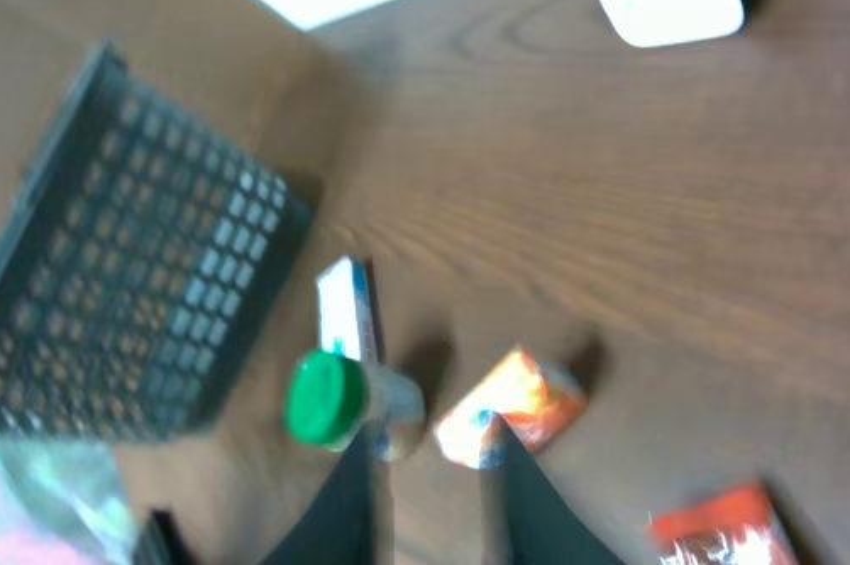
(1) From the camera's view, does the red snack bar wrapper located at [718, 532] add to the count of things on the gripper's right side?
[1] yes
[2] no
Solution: 1
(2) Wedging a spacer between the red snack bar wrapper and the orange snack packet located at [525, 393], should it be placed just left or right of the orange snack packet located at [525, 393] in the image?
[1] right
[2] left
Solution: 1
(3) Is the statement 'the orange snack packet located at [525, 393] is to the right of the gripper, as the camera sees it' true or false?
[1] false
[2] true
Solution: 2
